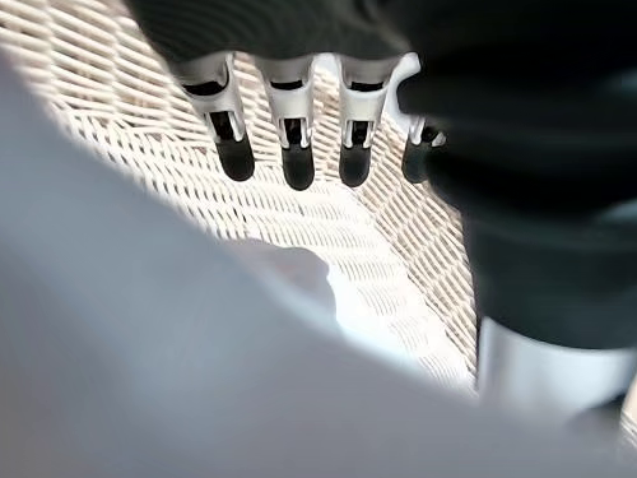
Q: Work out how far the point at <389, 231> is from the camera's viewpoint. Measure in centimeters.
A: 31.7
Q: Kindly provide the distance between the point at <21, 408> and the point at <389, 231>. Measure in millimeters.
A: 262
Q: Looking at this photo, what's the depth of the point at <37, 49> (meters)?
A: 0.161
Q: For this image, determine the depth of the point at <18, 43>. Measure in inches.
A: 6.2
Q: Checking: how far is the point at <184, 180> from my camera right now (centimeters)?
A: 20.1
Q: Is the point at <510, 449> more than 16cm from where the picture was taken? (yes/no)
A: no
